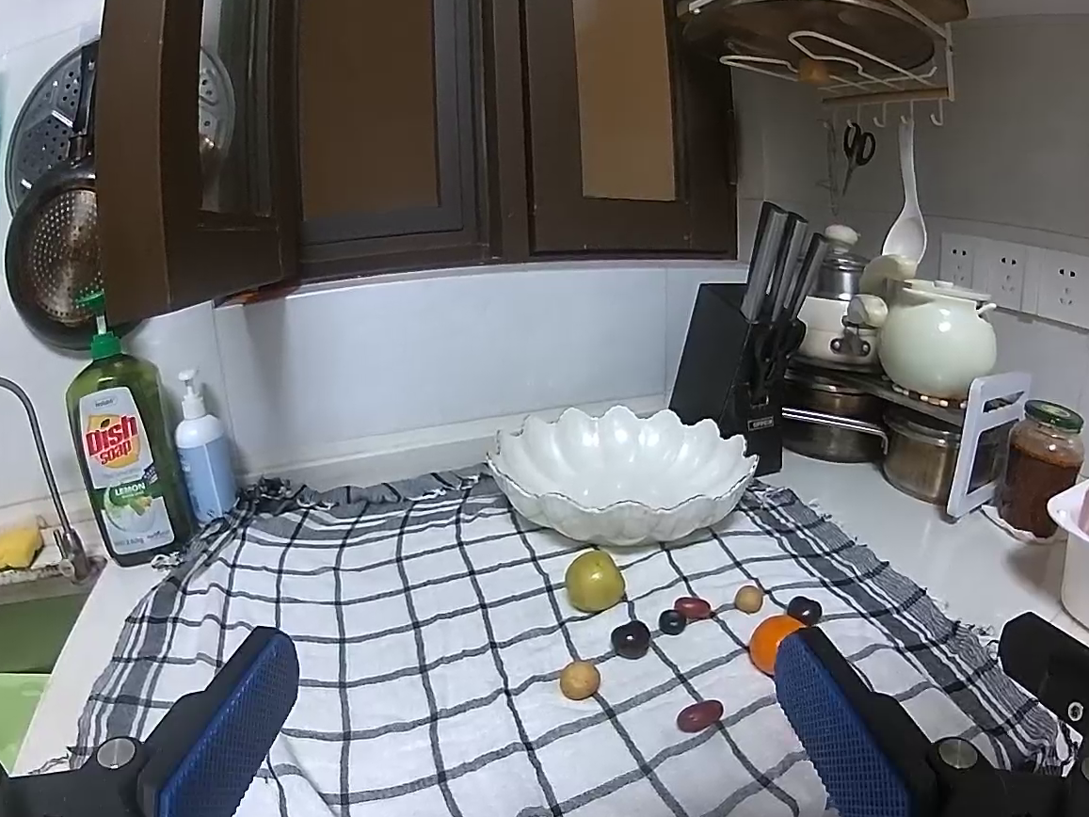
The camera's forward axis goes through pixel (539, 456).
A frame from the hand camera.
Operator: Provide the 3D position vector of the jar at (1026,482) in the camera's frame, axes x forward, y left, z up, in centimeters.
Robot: (48.7, -56.1, -1.9)
